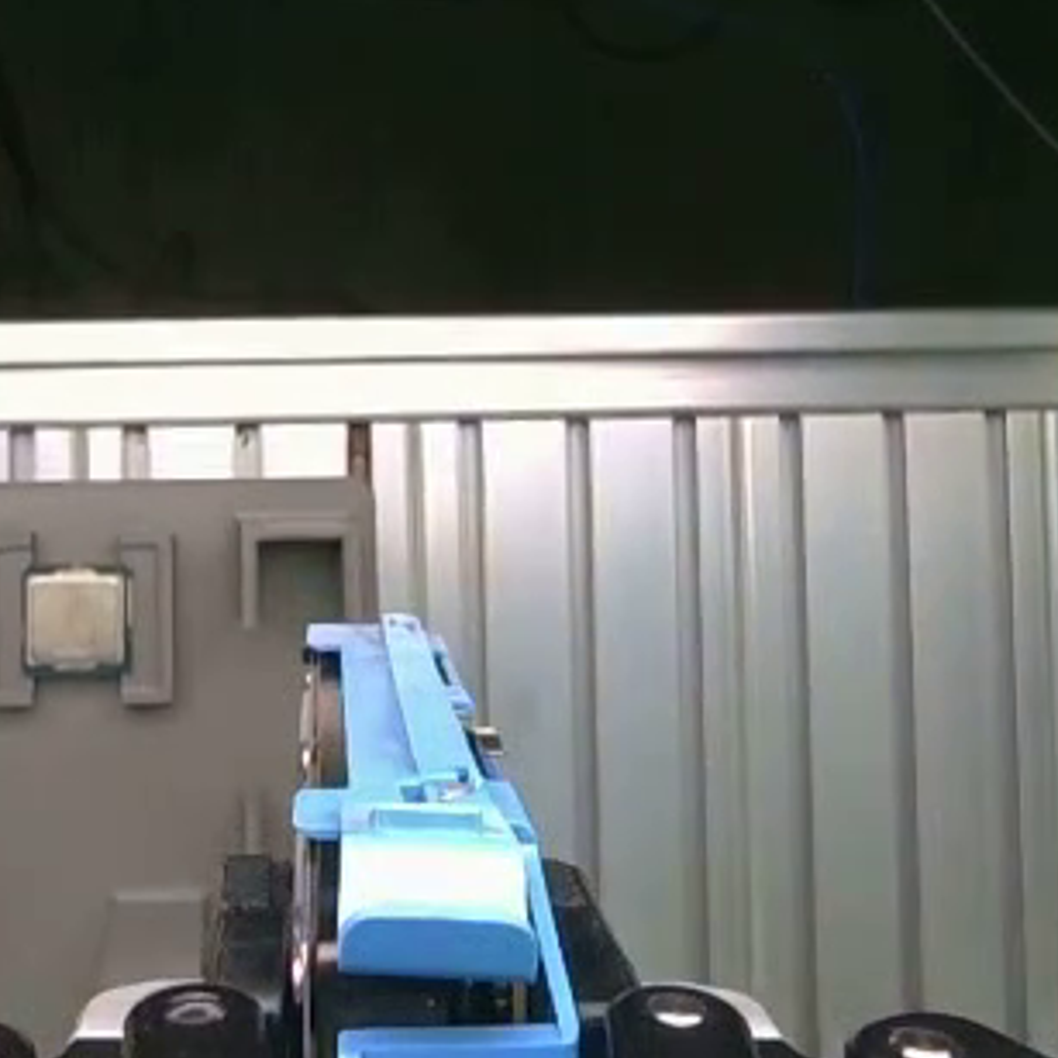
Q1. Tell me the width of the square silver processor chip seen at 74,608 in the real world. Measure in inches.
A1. ~1.3 in

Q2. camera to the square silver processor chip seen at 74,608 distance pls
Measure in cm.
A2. ~45.7 cm

